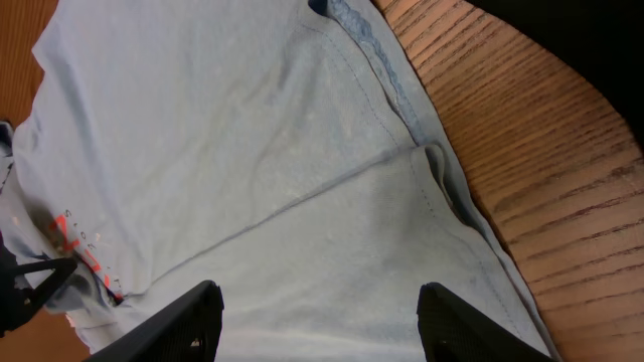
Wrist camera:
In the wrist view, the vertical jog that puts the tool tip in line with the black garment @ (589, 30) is 0.07 m up.
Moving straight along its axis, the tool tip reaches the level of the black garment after 0.05 m.
